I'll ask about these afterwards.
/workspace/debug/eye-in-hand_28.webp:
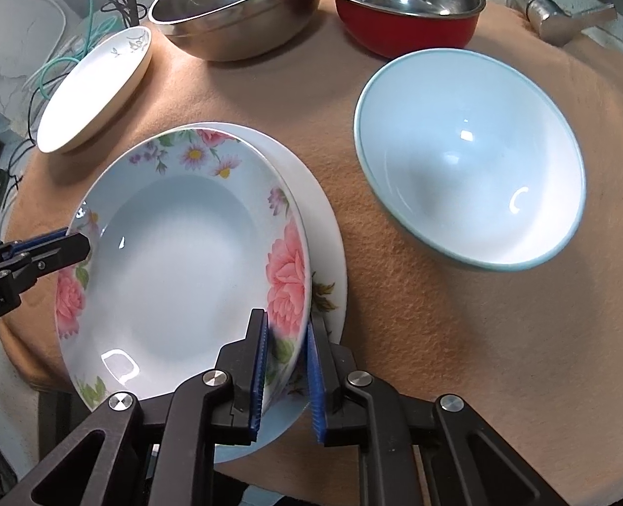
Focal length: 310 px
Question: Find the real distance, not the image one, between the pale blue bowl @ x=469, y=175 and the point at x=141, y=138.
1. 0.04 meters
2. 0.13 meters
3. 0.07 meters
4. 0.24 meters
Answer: 4

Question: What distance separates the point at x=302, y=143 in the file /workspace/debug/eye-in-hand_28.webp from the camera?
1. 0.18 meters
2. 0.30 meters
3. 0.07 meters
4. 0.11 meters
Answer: 1

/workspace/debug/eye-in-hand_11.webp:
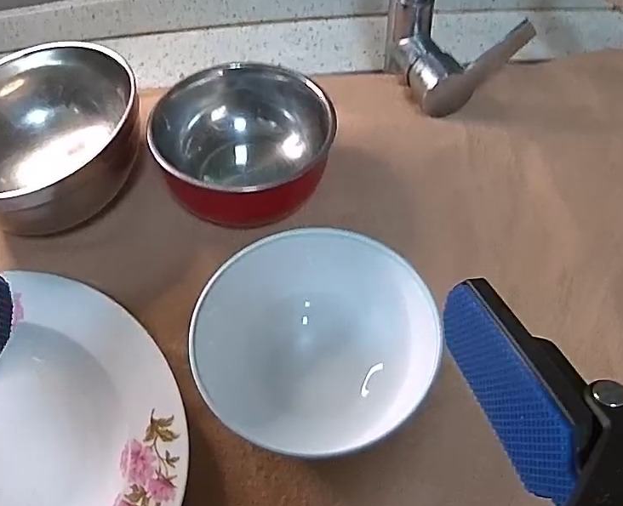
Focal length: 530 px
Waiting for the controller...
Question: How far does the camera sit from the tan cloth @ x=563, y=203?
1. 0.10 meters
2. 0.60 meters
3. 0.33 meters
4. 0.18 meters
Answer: 3

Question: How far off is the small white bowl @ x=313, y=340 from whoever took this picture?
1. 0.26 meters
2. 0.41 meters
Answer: 1

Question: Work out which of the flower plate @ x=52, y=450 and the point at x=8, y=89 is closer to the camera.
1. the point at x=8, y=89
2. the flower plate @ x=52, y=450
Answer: 2

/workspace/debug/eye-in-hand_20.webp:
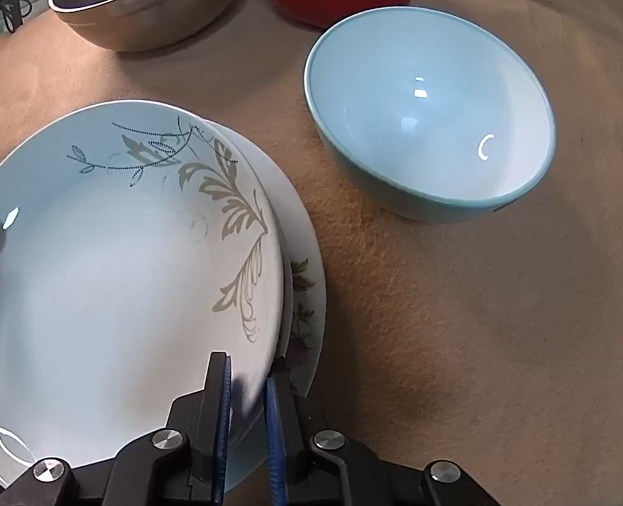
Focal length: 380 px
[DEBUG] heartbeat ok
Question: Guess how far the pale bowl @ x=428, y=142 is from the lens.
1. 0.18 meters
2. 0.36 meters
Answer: 1

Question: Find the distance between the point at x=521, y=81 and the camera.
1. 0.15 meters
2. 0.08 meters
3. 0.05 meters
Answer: 1

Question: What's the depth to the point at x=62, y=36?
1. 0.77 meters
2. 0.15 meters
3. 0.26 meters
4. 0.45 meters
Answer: 3

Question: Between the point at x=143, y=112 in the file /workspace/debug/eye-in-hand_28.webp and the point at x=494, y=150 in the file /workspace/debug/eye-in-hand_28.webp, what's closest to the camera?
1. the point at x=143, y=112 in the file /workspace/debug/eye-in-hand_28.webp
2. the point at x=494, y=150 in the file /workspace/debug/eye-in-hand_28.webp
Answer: 2

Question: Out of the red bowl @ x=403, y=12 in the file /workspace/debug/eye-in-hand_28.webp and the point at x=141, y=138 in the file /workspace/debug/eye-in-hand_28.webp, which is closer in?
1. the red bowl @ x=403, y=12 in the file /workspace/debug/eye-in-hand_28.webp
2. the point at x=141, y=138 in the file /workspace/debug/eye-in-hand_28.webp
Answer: 1

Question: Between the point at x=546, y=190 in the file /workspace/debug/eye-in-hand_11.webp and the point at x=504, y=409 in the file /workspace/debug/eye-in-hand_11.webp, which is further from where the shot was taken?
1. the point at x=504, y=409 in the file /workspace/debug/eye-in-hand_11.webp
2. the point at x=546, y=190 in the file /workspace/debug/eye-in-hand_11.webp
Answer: 2

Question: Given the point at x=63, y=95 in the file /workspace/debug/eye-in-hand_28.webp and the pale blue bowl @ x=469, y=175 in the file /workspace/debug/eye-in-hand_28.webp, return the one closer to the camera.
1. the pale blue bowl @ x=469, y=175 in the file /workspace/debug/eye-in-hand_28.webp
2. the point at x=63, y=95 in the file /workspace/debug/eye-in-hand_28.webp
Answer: 1

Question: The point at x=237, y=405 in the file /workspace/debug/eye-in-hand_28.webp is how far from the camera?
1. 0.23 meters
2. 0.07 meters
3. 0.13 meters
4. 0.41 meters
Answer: 2

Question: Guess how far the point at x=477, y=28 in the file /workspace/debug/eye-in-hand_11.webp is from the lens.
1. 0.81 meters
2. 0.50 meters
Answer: 2

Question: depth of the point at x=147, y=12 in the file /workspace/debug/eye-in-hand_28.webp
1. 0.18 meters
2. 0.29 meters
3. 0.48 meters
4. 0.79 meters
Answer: 2

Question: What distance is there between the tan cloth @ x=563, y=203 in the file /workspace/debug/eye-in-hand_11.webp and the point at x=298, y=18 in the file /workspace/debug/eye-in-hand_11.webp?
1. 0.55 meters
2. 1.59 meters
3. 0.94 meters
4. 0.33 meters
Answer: 4

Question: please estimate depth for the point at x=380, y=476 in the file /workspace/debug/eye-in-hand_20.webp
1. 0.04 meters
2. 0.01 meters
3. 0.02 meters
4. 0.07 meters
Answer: 4

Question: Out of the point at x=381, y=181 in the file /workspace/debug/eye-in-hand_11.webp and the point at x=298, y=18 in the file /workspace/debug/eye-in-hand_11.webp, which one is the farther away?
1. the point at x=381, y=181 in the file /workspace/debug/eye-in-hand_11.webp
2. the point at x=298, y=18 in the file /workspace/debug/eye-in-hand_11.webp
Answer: 2

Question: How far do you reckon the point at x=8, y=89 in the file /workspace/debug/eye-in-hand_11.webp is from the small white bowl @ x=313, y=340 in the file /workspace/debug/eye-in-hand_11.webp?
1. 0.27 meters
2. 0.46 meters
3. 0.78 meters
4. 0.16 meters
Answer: 1

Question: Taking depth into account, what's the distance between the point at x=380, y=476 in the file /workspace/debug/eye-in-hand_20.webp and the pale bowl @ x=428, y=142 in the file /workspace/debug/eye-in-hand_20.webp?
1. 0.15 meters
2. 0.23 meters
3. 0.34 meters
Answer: 1

